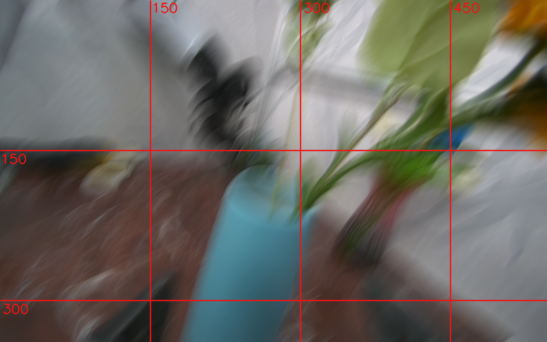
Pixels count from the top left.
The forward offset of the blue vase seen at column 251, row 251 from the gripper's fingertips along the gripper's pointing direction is 31 millimetres.
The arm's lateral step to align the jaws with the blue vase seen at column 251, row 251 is 9 millimetres to the left.
